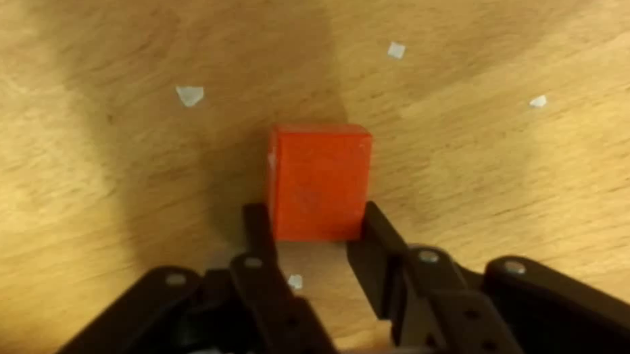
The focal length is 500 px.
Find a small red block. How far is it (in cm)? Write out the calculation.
Pixel: (319, 153)
Edge pixels: (319, 125), (319, 240)
Size in pixels = 240 - 125 = 115 px
True size ≈ 3.4 cm
Depth = focal length × true size / size in pixels = 500 × 3.4 / 115 = 14.8 cm
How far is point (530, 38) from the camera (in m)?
0.154
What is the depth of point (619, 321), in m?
0.098
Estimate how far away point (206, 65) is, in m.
0.152
